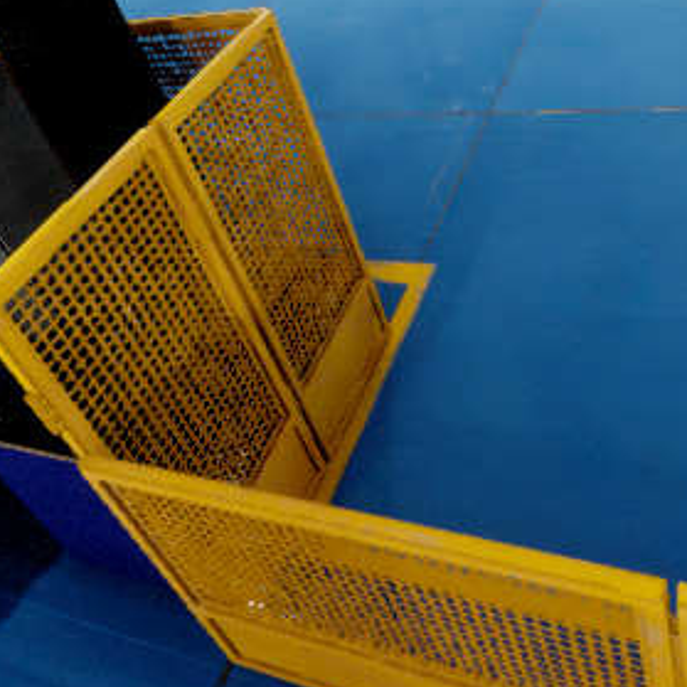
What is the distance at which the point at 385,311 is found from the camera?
5.27 metres

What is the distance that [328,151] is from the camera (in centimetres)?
685

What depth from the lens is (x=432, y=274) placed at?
17.6 ft

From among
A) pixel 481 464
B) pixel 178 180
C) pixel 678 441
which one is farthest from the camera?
pixel 481 464

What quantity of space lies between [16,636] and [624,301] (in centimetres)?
371

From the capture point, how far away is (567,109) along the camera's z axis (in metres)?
6.20

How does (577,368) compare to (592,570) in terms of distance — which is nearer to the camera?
(592,570)

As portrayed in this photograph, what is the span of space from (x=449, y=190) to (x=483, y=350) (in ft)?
5.47

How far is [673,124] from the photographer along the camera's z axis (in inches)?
223

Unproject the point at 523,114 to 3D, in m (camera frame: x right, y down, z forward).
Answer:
(1.53, -1.94, 6.34)

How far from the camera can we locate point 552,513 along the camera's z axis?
13.1 ft

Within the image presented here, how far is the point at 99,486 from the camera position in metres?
3.07

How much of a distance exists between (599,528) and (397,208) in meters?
2.93

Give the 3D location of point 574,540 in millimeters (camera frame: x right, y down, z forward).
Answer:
(1089, 866, 3874)

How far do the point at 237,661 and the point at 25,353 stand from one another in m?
1.95

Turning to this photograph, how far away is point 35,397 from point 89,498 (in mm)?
1035

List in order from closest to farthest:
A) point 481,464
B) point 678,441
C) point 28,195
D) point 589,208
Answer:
point 678,441 → point 481,464 → point 28,195 → point 589,208

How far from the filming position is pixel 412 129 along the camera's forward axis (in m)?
6.70

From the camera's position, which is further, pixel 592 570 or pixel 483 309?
pixel 483 309

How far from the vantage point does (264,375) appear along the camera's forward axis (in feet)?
13.1

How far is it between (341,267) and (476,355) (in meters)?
0.98

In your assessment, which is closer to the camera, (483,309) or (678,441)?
(678,441)

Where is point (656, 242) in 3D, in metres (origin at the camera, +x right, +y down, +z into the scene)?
(2.02, -0.66, 4.92)
